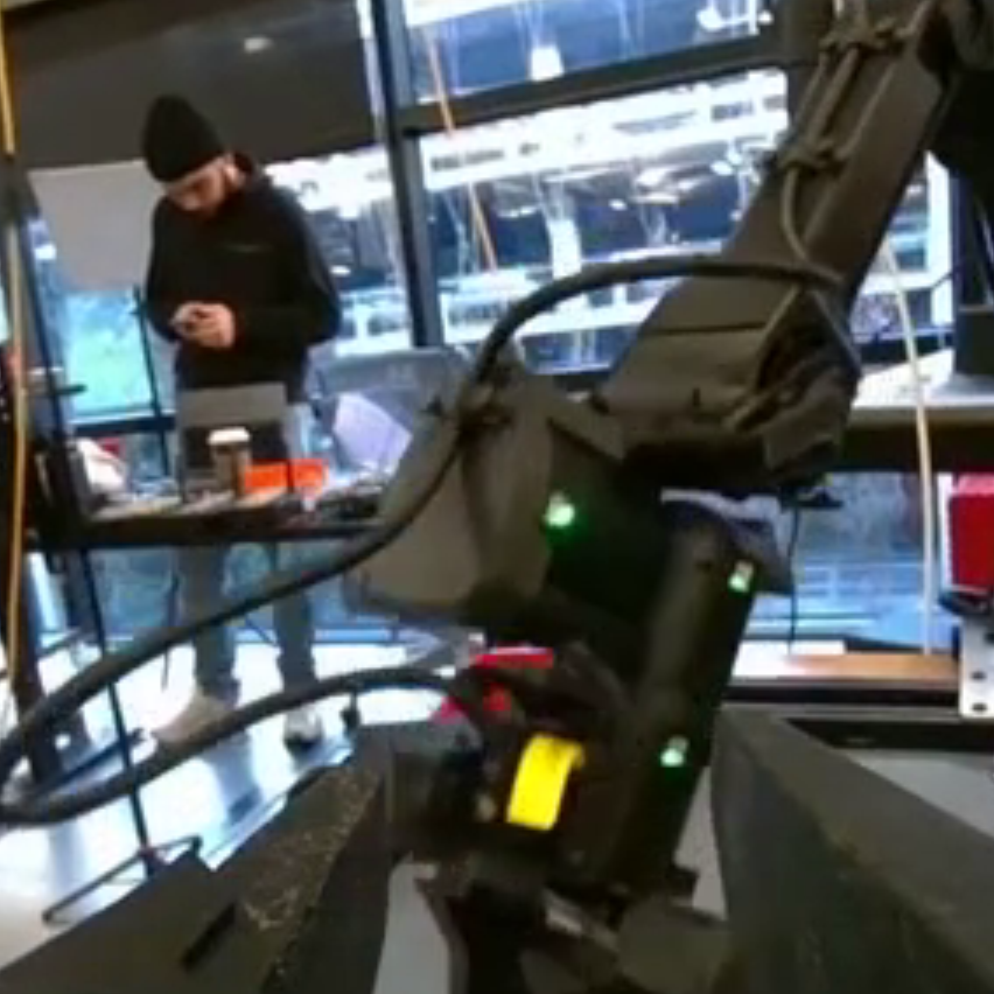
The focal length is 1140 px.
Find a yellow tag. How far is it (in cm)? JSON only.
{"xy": [547, 764], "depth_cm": 32.3}
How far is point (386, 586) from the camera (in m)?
0.331
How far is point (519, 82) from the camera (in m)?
3.217
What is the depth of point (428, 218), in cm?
340.6
